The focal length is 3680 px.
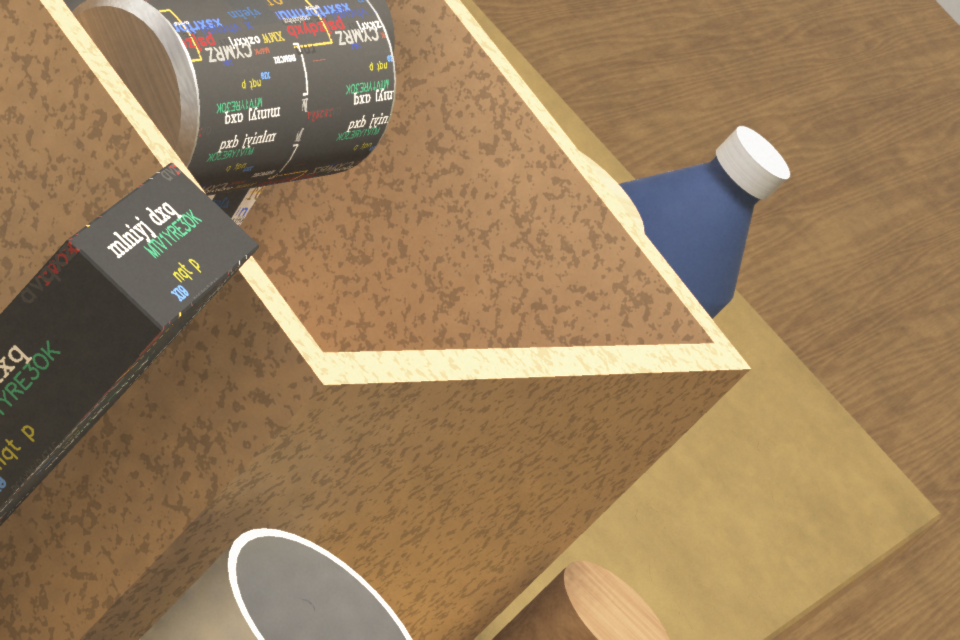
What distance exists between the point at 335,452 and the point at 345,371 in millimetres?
46

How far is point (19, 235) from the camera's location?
1.21 meters

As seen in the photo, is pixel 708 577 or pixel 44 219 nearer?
pixel 44 219

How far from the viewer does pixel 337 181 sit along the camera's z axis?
1.49 meters

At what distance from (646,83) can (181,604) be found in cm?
350.6

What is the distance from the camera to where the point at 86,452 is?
1.20 m

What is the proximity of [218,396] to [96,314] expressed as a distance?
3.90 inches

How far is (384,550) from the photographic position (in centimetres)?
131.3

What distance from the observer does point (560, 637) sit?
143.6 centimetres

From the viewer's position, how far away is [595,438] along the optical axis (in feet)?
4.46

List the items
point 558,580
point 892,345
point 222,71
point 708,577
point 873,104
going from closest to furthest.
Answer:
1. point 222,71
2. point 558,580
3. point 708,577
4. point 892,345
5. point 873,104

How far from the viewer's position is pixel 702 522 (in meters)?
1.72

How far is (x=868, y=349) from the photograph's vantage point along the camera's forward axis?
450.9 centimetres

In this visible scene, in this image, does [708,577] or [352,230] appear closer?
[352,230]

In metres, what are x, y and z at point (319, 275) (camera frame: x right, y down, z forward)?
(-0.065, -0.018, 1.491)

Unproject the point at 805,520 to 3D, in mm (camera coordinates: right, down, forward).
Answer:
(160, 98, 1806)

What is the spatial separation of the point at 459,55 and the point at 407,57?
0.02m
